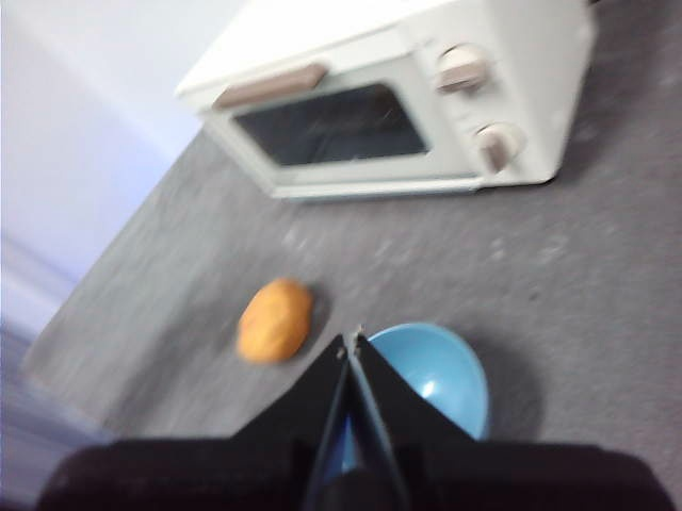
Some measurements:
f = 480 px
Depth-wise, which is further back, pixel 319,438 or the bowl located at 437,373?
Answer: bowl located at 437,373
Looking at this photo, is pixel 541,131 farther from the camera than the potato located at 275,320? Return a boolean.
Answer: false
depth from camera for pixel 374,475
In m, please. Leave out the unit.
Answer: 0.076
is the camera less than 0.72 m away from pixel 541,196
Return a boolean.
Answer: true
